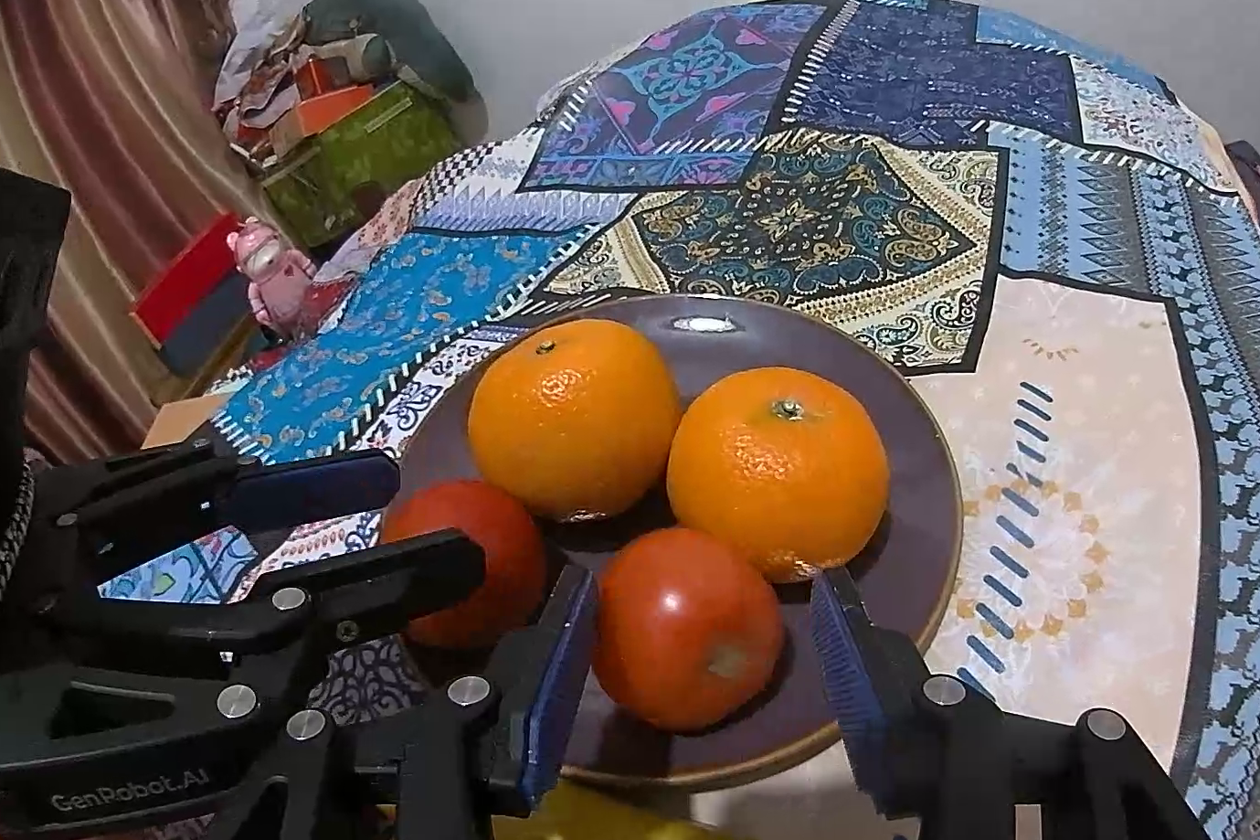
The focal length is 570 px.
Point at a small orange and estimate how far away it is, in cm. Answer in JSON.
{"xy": [775, 465], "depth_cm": 14.3}
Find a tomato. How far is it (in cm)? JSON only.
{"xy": [689, 622], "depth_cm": 11.8}
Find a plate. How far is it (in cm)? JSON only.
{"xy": [704, 337], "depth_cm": 22.5}
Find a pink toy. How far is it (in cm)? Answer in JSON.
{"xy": [278, 271], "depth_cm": 72.0}
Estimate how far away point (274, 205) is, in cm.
115.7
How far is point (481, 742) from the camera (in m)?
0.07
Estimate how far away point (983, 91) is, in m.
0.30
